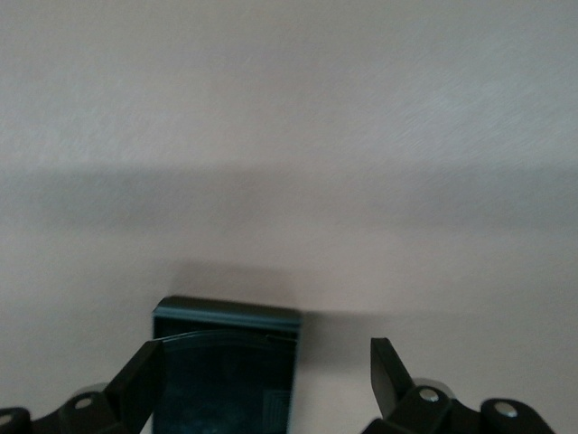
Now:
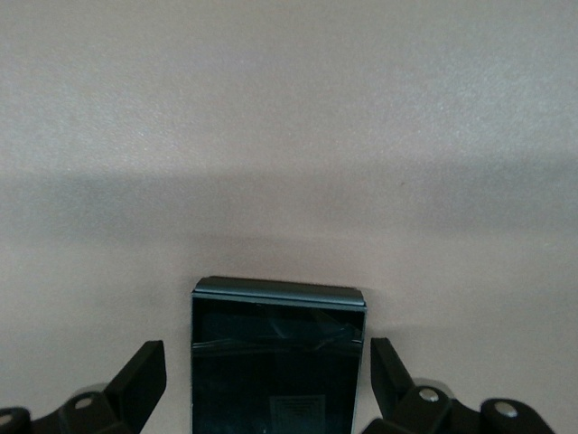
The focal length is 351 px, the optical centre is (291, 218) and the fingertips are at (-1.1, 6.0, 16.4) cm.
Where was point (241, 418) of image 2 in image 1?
[195, 418]
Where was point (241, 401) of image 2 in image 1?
[195, 405]
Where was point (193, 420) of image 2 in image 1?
[154, 420]
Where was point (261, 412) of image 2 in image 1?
[212, 414]
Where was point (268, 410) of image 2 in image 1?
[218, 414]
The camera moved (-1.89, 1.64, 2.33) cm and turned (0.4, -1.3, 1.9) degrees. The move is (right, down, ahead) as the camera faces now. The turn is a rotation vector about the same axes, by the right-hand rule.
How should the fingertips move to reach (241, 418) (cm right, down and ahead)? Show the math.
Match in image 1: (195, 418)
Lens distortion: small
Corrected for the turn = (195, 418) rotated by (-0.4, 1.3, -1.9) degrees = (210, 423)
Parallax in x = 210 - 241 = -31 px
Pixels from centre = 210 - 291 = -81 px
Depth = (focal length · move right - pixels from centre · move ahead) / parallax = (351 · (-1.89) - (-81) · 2.33) / (-31) = (-663.39 - (-188.73)) / (-31) = -474.66 / (-31) = 15.3 cm
Right of the camera = (x - centre x) · depth / focal length = (241 - 291) · 15.3 / 351 = -2.2 cm
Down from the camera = (y - centre y) · depth / focal length = (418 - 218) · 15.3 / 351 = 8.7 cm
Offset = (right, down, depth) - fingertips = (-2.2, 8.7, 15.3) - (-1.1, 6.0, 16.4) = (-1.1, 2.7, -1.1) cm
Between the fingers? no
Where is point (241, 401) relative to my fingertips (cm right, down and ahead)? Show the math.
Match in image 1: (195, 405)
Lens distortion: small
Corrected for the turn = (195, 405) rotated by (-0.4, 1.3, -1.9) degrees = (209, 410)
Parallax in x = 209 - 241 = -32 px
Pixels from centre = 209 - 291 = -82 px
Depth = (focal length · move right - pixels from centre · move ahead) / parallax = (351 · (-1.89) - (-82) · 2.33) / (-32) = (-663.39 - (-191.06)) / (-32) = -472.33 / (-32) = 14.8 cm
Right of the camera = (x - centre x) · depth / focal length = (241 - 291) · 14.8 / 351 = -2.1 cm
Down from the camera = (y - centre y) · depth / focal length = (401 - 218) · 14.8 / 351 = 7.7 cm
Offset = (right, down, depth) - fingertips = (-2.1, 7.7, 14.8) - (-1.1, 6.0, 16.4) = (-1.0, 1.7, -1.6) cm
Between the fingers? maybe
